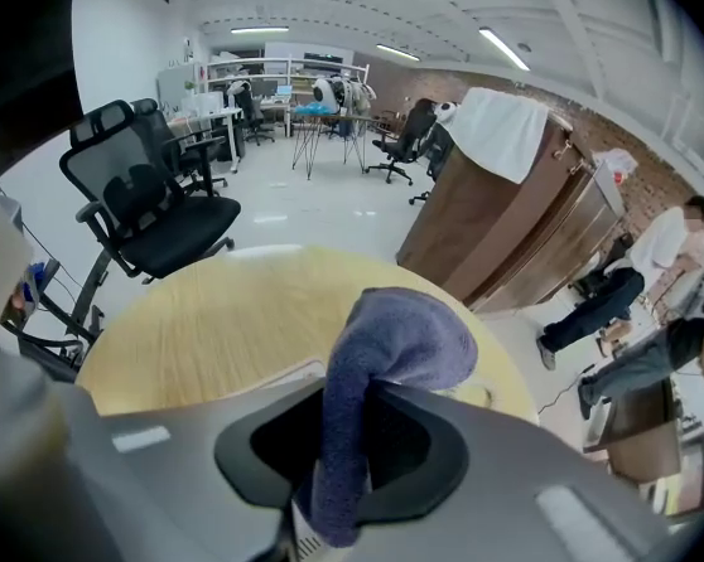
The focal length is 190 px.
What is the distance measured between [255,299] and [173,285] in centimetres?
12.6

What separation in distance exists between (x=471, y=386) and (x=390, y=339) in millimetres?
163

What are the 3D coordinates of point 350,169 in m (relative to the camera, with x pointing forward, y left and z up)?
(2.481, 0.022, 1.587)

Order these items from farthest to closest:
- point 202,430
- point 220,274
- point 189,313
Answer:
point 220,274 > point 189,313 > point 202,430

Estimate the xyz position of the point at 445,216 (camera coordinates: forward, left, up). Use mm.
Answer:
(687, -370, 257)

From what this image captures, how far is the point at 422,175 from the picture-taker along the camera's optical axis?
9.305 feet

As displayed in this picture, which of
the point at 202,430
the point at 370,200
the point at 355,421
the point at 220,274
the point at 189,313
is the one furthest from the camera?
the point at 370,200

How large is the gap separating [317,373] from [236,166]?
9.483 ft

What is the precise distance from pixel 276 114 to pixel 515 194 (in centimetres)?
505.8

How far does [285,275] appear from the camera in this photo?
241 mm

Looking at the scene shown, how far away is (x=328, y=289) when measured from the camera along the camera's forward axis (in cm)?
23.7

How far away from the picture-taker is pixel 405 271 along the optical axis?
28.2cm

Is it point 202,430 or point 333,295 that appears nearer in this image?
point 202,430

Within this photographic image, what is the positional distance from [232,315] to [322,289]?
0.364ft

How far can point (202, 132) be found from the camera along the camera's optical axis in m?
1.325

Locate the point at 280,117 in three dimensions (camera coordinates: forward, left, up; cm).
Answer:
(343.3, 161.4, 377.9)

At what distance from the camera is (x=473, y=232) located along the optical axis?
1.853 ft

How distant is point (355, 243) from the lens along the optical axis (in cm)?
146.8

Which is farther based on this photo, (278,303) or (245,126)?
(245,126)

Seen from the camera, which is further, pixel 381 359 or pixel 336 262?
pixel 336 262

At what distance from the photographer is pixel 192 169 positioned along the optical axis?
1183mm

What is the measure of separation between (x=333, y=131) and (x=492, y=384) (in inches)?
196.00

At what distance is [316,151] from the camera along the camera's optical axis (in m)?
2.832
